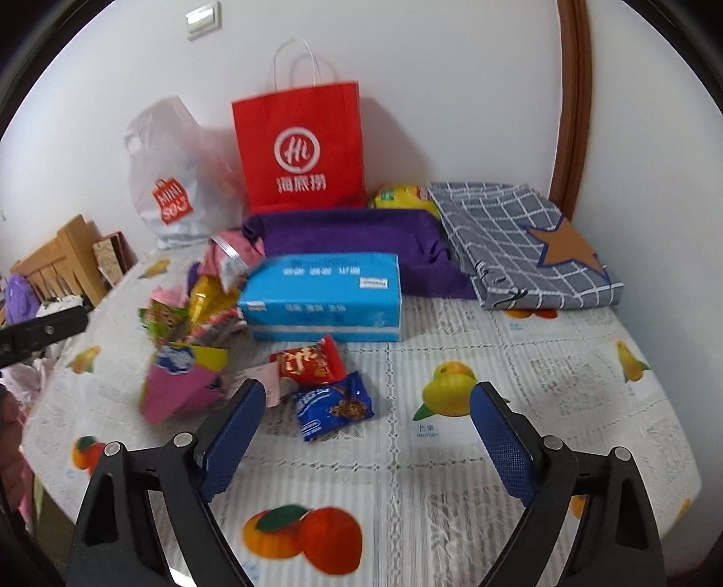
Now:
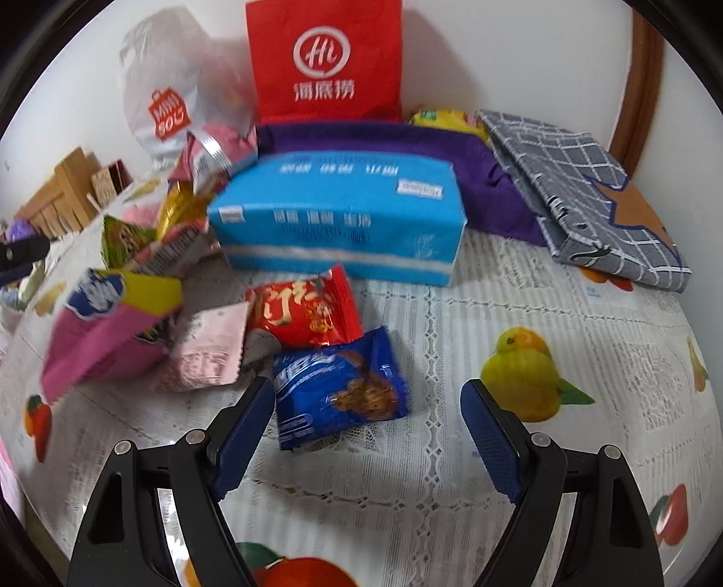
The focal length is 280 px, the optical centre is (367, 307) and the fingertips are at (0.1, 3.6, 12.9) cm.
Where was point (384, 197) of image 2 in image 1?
[352, 291]
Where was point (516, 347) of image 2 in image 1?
[447, 373]
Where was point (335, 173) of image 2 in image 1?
[320, 274]
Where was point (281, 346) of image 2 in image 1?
[299, 386]
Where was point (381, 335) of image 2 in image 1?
[356, 375]
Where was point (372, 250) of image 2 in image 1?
[348, 324]
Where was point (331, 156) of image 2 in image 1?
[315, 259]
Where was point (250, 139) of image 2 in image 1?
[258, 248]
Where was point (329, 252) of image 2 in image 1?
[321, 327]
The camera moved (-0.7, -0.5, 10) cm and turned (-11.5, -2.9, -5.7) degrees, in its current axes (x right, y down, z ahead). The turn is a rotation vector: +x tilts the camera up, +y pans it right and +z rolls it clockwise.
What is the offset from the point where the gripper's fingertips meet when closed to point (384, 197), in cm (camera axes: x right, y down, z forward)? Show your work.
Same point in image 1: (352, 291)
Lens distortion: too large to triangulate
Depth by eye ≈ 14.2 cm
Right of the camera ≈ 0.9 cm
Down from the camera ≈ -5.9 cm
From the fingertips = (right, down, depth) - fingertips = (0.9, -5.9, 14.2) - (0.1, 3.6, 12.9) = (0.8, -9.5, 1.3) cm
Would closing now pinch that exact spot? no
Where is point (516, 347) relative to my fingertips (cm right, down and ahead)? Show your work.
Same point in image 1: (447, 373)
Lens distortion: too large to triangulate
Depth by eye ≈ 14.8 cm
Right of the camera ≈ 8.9 cm
Down from the camera ≈ 2.4 cm
From the fingertips = (right, down, depth) - fingertips = (8.9, 2.4, 14.8) - (0.1, 3.6, 12.9) = (8.8, -1.2, 1.9) cm
Would closing now pinch that exact spot? no
